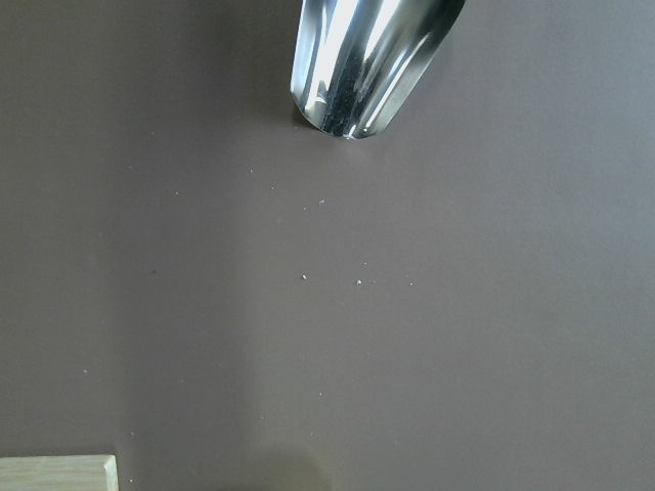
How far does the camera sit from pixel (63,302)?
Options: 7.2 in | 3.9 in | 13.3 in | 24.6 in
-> 13.3 in
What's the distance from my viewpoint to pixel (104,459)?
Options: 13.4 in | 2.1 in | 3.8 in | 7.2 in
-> 13.4 in
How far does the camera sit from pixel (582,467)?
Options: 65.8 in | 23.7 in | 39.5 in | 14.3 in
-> 14.3 in
